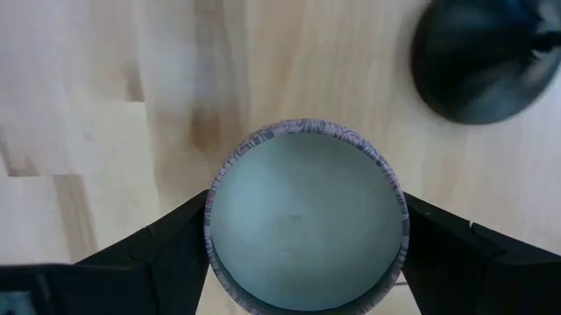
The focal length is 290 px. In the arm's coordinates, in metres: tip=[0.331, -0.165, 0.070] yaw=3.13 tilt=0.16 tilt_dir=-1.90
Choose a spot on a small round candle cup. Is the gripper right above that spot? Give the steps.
Small round candle cup: at (305, 218)
Spot straight below the gripper: (307, 206)
Error right in the picture: about -0.003 m
Error up in the picture: about 0.003 m
Picture right, in the arm's axes = (cos(yaw), sin(yaw)) = (cos(3.13), sin(3.13)) = (-1.000, 0.012)
Picture up, in the arm's axes = (-sin(yaw), cos(yaw)) = (-0.012, -1.000)
Move = error right * picture right + error up * picture up = -0.003 * (-1.000, 0.012) + 0.003 * (-0.012, -1.000) = (0.003, -0.003) m
Target = tip + move = (0.331, -0.165) + (0.003, -0.003) = (0.334, -0.168) m
Distance to move = sqrt(0.003^2 + (-0.003)^2) = 0.004 m
Lined up (within 0.02 m)? 0.004 < 0.02, so yes
